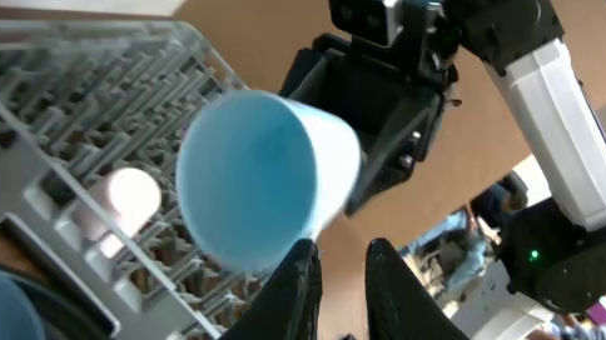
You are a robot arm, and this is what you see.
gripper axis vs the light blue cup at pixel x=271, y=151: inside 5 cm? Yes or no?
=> yes
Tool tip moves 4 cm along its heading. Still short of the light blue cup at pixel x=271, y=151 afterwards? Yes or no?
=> yes
